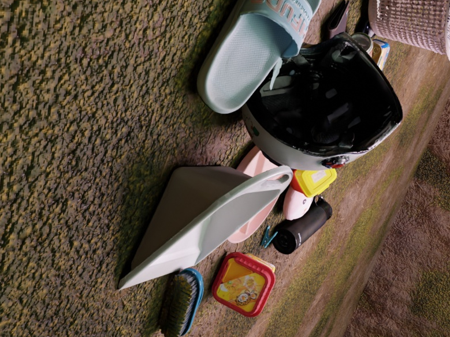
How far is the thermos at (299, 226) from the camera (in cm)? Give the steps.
Opposite edges: (274, 247), (327, 201)
Actual span parallel to the image plane ≈ 18.2 cm
Apparent span = √((327 − 274)² + (247 − 201)²) = 70 px
Focal length ≈ 530 px
Depth = focal length × actual span / apparent span = 530 × 18.2 / 70 = 137.8 cm
